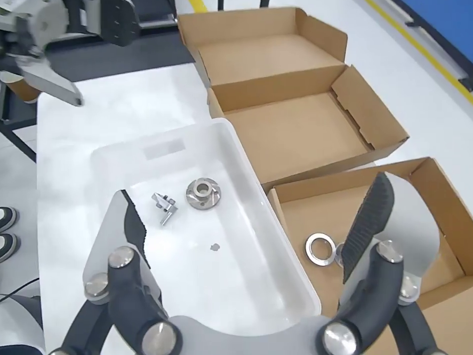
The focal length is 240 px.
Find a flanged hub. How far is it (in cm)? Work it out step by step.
Pixel: (203, 193)
Edge pixels: (186, 196), (220, 191)
Span in pixels = √((220 − 186)² + (196 − 191)²) = 34 px
Physical span ≈ 5.4 cm
Depth = focal length × physical span ÷ span in pixels = 240 × 5.4 ÷ 34 = 38.1 cm
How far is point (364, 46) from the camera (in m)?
1.744
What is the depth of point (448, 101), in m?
1.556
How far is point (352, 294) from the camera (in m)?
0.072
